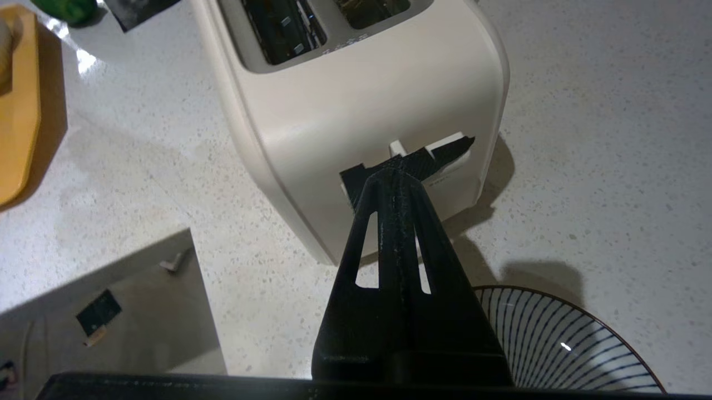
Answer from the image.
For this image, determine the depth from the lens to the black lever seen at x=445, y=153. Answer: around 16.9 centimetres
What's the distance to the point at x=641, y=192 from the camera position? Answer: around 28.3 centimetres
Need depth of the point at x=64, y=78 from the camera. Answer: around 41.5 centimetres
